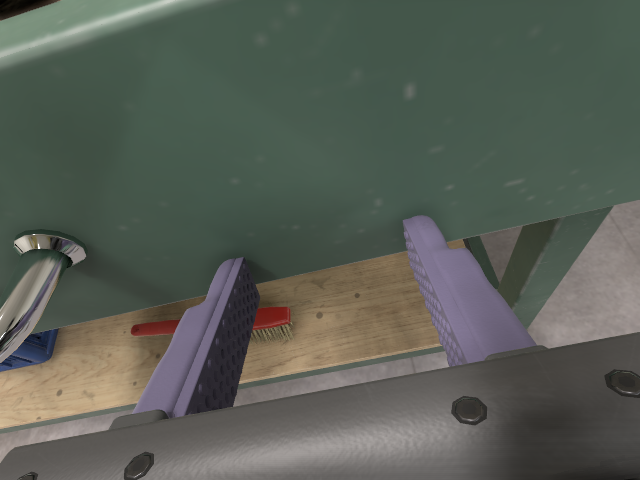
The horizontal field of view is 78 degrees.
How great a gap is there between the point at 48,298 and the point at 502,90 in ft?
0.48

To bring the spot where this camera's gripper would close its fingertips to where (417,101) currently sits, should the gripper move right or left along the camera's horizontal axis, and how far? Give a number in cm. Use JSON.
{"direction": "right", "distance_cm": 2.2}

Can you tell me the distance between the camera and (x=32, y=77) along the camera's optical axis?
0.270ft

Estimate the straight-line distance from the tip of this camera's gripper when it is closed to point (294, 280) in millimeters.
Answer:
591

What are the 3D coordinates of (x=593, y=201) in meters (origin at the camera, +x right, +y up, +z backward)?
(0.105, 0.015, -0.151)

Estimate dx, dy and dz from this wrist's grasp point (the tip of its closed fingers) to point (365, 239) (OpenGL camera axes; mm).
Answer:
(15, 8, -1)

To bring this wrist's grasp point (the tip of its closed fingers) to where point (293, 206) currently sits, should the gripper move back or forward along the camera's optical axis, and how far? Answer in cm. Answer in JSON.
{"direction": "back", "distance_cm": 2.2}

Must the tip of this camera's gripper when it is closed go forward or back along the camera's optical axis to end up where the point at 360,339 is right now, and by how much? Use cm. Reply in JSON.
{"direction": "forward", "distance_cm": 50.1}

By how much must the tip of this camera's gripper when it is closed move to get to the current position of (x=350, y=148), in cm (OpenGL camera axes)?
(0.6, 3.4, 4.1)

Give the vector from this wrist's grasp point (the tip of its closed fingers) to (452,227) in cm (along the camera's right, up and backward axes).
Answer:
(4.9, 1.3, -0.2)

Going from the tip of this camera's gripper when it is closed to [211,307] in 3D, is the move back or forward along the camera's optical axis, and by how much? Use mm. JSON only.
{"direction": "back", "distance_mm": 31}

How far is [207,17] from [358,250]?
0.10 m

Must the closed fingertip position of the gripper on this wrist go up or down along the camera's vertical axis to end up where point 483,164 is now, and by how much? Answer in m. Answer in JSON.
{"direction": "up", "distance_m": 0.032}

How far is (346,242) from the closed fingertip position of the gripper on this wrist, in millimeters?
10

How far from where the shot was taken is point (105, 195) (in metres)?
0.12

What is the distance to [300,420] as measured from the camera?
0.06 meters

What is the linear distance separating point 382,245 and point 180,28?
0.11 m

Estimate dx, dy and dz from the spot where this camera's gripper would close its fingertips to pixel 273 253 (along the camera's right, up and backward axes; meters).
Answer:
(-0.021, 0.003, -0.001)

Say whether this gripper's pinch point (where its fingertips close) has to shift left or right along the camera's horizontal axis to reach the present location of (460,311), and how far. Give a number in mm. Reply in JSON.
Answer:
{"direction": "right", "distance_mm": 30}

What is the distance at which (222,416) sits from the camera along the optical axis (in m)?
0.07
